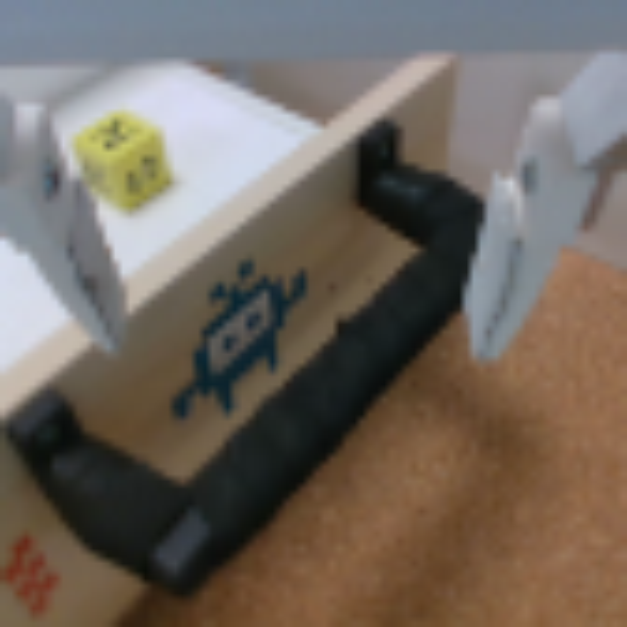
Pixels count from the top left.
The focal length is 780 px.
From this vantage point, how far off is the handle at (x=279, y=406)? That's 28.1 centimetres.
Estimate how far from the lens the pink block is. There isn't a pink block in this view.
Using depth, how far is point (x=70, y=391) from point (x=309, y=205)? Just about 13.4 centimetres.
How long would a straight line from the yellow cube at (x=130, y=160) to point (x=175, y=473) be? It comes to 19.2 centimetres.
